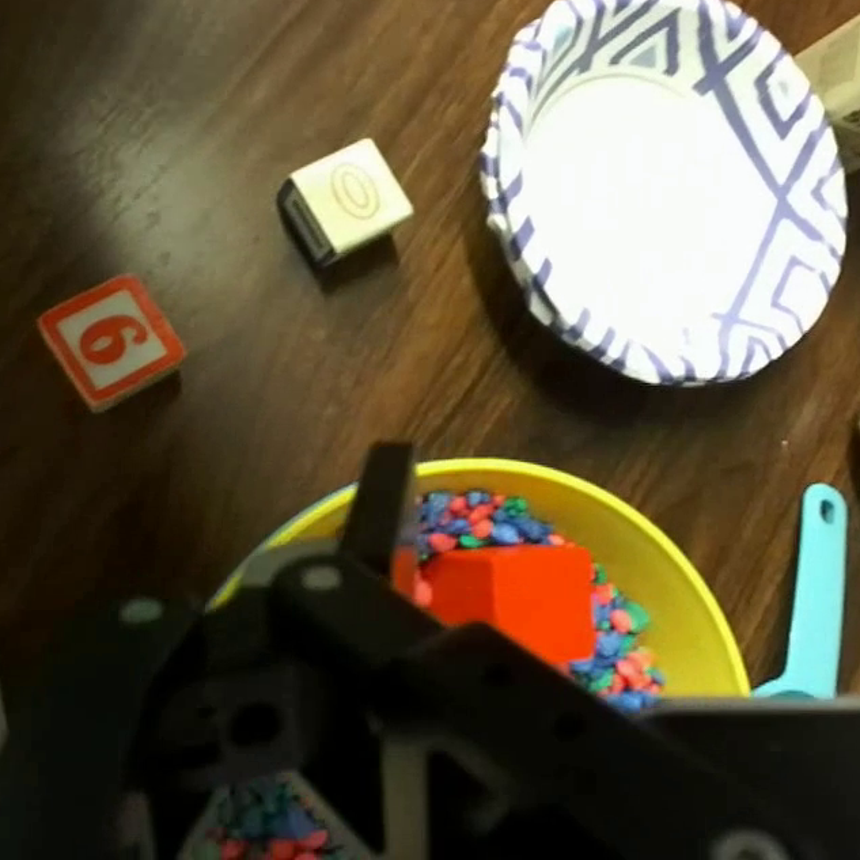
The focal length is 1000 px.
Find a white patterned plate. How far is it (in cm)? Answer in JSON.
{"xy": [659, 151], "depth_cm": 39.3}
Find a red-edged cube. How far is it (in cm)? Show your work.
Location: (110, 338)
Edges: (83, 293), (142, 388)
Size in the image = √((142 − 83)² + (388 − 293)²) = 112 px
Actual size ≈ 3.2 cm
Distance from the camera = focal length × actual size ÷ size in the image = 1000 × 3.2 ÷ 112 = 28.6 cm
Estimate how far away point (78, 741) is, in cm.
8.9
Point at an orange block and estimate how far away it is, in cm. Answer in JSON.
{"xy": [515, 590], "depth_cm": 25.7}
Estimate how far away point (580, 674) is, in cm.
30.2
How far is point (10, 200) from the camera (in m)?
0.311
